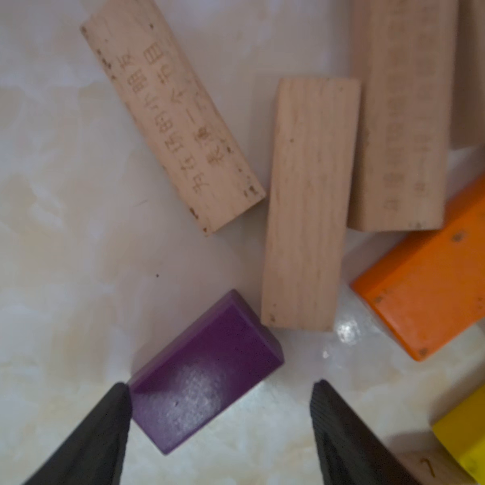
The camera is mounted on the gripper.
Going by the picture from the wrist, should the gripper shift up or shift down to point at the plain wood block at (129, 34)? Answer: Up
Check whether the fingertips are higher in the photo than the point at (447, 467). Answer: Yes
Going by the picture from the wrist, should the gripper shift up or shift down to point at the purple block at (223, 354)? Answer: Up
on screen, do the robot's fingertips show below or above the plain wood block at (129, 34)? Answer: Below
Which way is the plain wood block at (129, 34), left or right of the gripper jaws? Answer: Left
